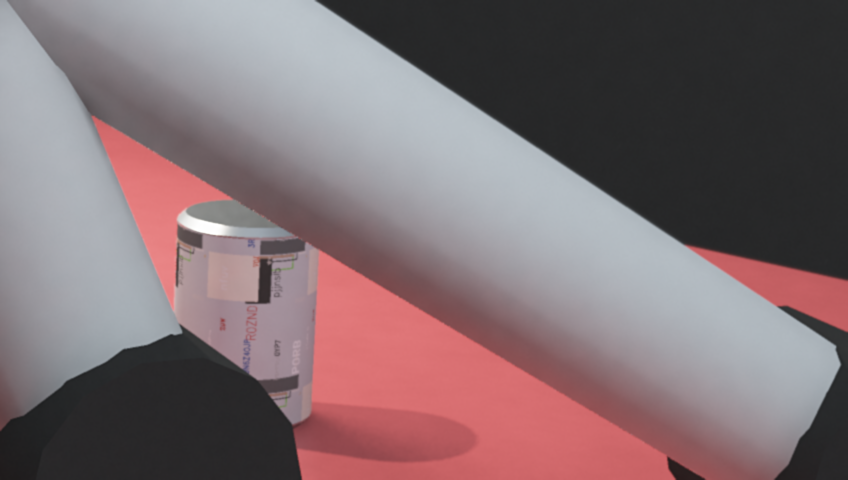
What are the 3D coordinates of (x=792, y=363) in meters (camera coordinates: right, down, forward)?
(0.140, 0.047, 0.895)

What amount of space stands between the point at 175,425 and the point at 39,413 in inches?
1.72

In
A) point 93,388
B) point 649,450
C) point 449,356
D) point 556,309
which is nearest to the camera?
point 93,388

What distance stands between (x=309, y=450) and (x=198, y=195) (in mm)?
591

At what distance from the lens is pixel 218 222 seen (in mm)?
1190

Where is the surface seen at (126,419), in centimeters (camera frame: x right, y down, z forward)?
(-9.5, 5.7, 75.0)

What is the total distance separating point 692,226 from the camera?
4.308m

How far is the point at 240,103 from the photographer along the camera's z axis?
29.95 inches

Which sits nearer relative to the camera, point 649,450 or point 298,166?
point 298,166

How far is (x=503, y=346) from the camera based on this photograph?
0.852 metres

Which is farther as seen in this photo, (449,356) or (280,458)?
(449,356)

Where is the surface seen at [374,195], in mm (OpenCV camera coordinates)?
(-17, -15, 792)

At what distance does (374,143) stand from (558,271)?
0.089m

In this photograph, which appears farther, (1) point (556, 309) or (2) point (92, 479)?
(1) point (556, 309)

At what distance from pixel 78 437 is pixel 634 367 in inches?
8.65

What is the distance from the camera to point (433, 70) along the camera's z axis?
4472 mm

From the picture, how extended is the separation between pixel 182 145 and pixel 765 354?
24.9cm

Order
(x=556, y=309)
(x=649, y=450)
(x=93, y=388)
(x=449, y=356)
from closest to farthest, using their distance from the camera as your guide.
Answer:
(x=93, y=388) → (x=556, y=309) → (x=649, y=450) → (x=449, y=356)

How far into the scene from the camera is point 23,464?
0.751 metres

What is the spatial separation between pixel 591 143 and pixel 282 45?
11.868 ft

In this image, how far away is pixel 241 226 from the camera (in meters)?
1.184

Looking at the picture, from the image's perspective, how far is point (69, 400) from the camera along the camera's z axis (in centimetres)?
74.6

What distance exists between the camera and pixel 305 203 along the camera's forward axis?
2.592 ft
